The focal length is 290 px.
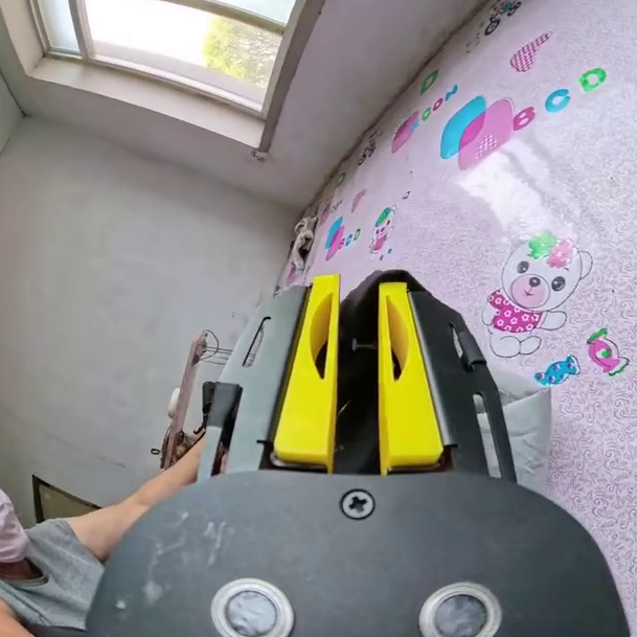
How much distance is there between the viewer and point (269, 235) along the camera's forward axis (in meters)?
2.49

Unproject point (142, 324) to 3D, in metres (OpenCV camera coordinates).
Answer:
(-1.396, 0.085, 2.142)

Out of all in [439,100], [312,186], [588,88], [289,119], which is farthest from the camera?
[312,186]

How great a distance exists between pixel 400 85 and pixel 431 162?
2.559ft

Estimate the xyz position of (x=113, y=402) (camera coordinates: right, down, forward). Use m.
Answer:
(-1.656, 0.714, 2.052)

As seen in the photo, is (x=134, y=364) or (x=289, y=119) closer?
(x=289, y=119)

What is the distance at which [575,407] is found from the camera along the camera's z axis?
243 mm

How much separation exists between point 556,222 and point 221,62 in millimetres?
2343

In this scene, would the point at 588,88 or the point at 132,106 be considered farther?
the point at 132,106

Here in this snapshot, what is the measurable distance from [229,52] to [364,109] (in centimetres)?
114.9

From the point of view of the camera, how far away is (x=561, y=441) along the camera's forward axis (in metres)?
0.25

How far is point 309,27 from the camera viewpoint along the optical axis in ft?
2.93

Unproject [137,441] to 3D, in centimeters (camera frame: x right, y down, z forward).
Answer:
(-150.2, 104.8, 211.7)

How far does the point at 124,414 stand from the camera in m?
2.09

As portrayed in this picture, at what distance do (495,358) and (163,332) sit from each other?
7.745ft

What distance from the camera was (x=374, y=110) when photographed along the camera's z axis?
1.28 meters

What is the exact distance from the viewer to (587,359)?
24.4 centimetres

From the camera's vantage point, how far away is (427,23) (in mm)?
737

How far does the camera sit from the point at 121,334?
81.85 inches

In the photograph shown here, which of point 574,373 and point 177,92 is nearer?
point 574,373

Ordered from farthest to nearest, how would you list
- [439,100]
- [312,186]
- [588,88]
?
[312,186] → [439,100] → [588,88]

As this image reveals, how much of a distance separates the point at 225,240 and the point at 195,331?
0.79 metres

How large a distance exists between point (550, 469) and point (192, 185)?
8.951 feet
